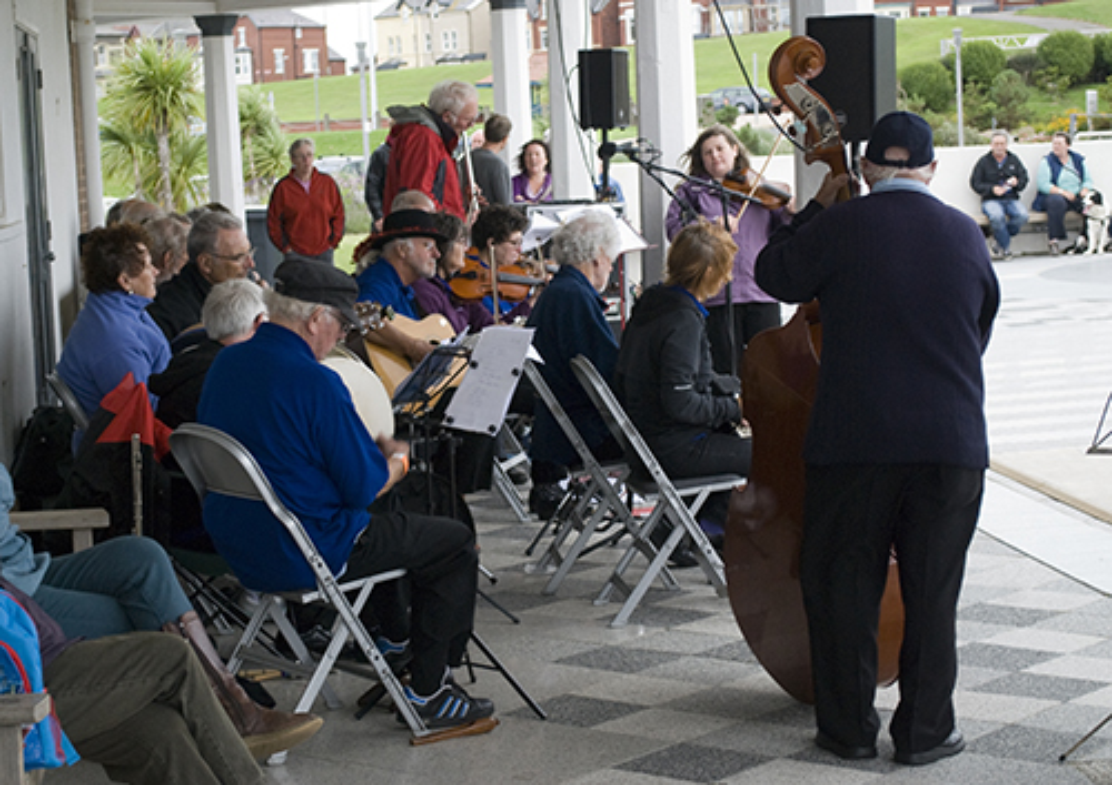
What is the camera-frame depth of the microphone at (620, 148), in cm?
1275.3
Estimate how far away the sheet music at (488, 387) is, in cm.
692.0
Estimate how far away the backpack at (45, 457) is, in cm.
891.1
